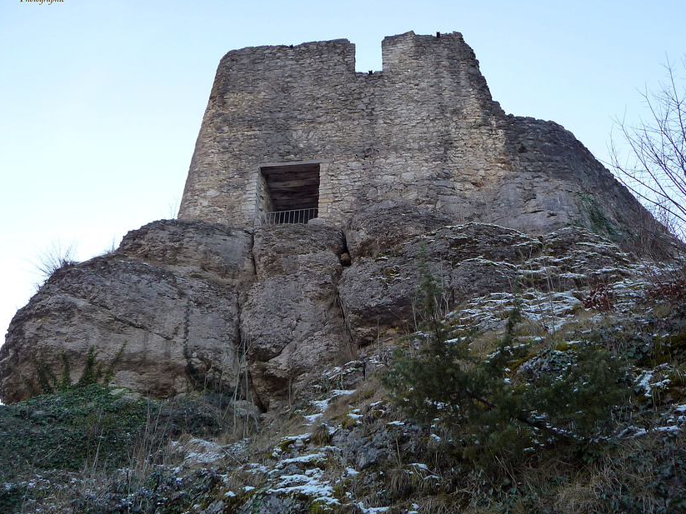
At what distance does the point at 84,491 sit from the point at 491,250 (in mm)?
5368

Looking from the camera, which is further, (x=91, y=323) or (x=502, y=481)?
(x=91, y=323)

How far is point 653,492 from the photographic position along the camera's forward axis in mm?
3744

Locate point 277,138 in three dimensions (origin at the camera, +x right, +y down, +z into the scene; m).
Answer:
(-1.11, -2.00, 11.65)

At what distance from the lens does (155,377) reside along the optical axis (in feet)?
27.4

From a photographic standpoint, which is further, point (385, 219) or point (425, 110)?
point (425, 110)

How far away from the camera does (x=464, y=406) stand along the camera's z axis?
15.4 ft

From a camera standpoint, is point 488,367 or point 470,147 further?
point 470,147

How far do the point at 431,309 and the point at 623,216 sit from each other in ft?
21.8

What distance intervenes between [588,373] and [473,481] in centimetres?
104

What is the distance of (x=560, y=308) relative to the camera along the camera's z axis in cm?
704

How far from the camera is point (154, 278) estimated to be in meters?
9.15

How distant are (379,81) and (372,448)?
8384 mm

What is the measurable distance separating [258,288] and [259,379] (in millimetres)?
1408

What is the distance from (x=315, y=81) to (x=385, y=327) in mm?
5876

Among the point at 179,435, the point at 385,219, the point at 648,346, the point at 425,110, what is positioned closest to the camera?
the point at 648,346

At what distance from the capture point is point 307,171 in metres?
11.5

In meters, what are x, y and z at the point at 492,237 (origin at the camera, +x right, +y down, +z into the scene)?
(1.93, -0.26, 8.82)

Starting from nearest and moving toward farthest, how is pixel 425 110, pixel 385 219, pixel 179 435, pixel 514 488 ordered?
1. pixel 514 488
2. pixel 179 435
3. pixel 385 219
4. pixel 425 110

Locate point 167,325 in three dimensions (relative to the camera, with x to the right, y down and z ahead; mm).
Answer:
(-2207, 863, 8737)

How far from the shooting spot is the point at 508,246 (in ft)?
28.8

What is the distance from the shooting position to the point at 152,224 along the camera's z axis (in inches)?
396

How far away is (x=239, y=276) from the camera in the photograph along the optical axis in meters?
9.70
